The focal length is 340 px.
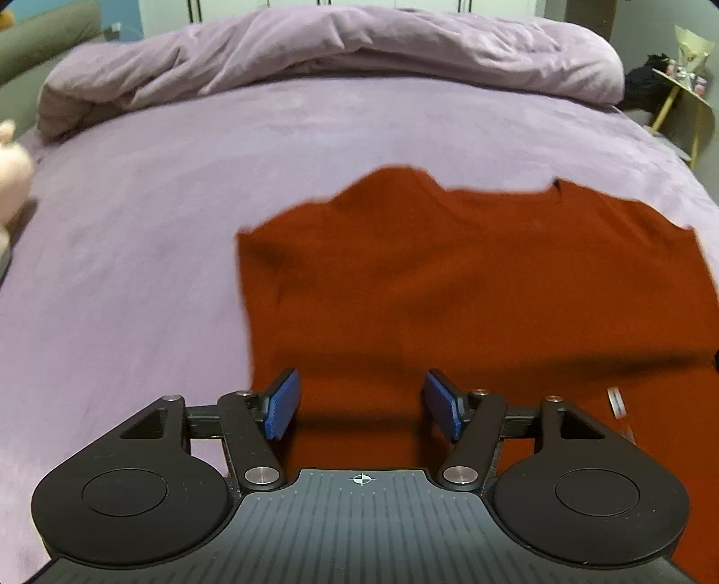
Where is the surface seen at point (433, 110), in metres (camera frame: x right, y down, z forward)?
(0.111, -0.286, 0.448)

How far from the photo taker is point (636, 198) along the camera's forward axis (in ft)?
1.036

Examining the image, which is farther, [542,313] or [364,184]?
[364,184]

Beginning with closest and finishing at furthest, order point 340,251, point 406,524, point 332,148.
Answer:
point 406,524, point 340,251, point 332,148

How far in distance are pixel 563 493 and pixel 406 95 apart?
0.594m

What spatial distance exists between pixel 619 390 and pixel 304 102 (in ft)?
1.829

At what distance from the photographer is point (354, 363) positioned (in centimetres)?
17.4

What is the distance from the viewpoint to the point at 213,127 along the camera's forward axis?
435 millimetres

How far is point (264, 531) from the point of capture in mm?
45

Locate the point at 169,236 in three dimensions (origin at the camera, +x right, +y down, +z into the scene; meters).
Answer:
(-0.175, -0.056, 0.268)

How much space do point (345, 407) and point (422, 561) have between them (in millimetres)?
124

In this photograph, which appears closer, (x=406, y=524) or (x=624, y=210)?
(x=406, y=524)

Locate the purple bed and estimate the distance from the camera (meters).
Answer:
(135,252), 0.257 meters

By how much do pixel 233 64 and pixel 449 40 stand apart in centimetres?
45.2

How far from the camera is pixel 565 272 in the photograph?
0.685 feet

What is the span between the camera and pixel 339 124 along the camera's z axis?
409mm

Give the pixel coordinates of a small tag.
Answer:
(617,403)

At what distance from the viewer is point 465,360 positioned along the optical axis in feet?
0.568

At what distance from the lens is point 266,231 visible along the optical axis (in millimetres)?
244
